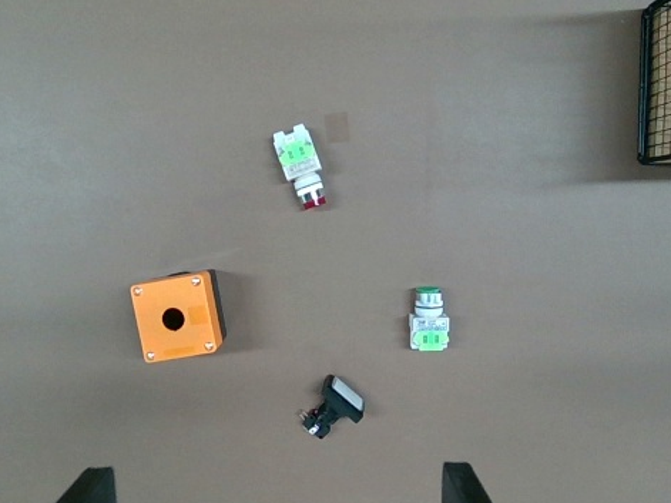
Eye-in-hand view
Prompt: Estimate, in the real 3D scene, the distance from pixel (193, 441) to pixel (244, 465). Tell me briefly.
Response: Approximately 6.2 cm.

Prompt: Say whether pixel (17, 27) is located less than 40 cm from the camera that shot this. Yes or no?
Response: no

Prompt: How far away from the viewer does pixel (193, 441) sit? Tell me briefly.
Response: 59.4 cm or so.

